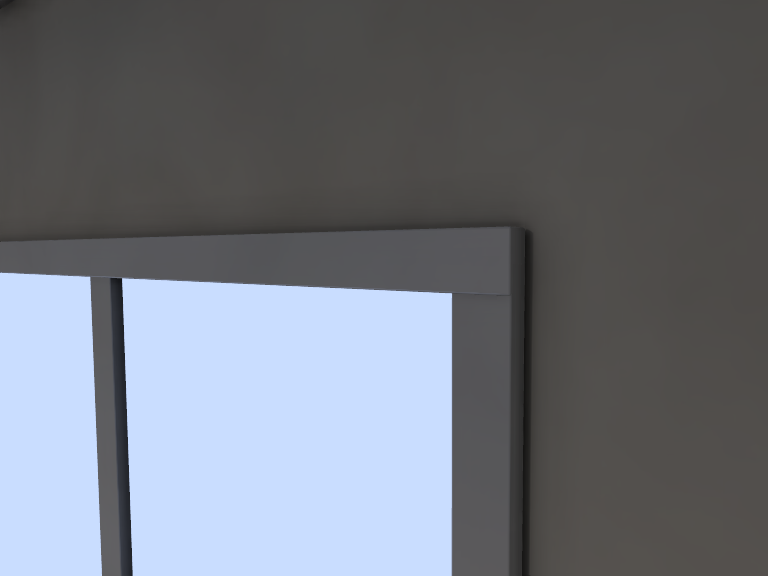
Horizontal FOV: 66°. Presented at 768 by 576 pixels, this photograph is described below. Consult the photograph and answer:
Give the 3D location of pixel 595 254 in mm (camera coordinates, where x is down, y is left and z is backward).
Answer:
(-23, -148, -413)

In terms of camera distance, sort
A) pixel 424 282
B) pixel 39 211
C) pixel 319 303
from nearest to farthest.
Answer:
1. pixel 424 282
2. pixel 319 303
3. pixel 39 211

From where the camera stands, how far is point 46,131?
34.82 inches

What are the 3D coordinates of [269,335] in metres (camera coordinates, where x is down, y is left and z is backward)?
(0.049, 0.117, -0.606)

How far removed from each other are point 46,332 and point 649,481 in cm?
86.1

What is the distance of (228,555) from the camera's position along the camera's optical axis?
2.189 feet

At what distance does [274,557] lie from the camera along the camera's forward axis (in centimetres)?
62.1

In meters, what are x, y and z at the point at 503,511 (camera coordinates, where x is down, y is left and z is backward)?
(0.166, -0.089, -0.440)

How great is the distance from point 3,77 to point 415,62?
812 millimetres

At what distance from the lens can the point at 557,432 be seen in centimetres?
43.7

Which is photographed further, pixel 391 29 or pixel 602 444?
pixel 391 29

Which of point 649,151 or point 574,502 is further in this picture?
point 574,502

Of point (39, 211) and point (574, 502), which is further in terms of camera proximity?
point (39, 211)

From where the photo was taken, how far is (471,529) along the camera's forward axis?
1.499 ft

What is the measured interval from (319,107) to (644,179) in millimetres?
303

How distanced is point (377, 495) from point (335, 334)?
15.0cm

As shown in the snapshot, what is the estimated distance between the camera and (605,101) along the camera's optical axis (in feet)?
1.32

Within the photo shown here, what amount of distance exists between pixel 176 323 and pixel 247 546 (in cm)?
26.5

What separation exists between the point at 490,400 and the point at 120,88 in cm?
62.5

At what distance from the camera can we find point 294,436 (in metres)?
0.59

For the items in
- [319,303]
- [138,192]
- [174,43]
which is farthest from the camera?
[138,192]

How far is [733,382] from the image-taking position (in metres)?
0.37

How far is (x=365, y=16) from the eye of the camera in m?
0.52
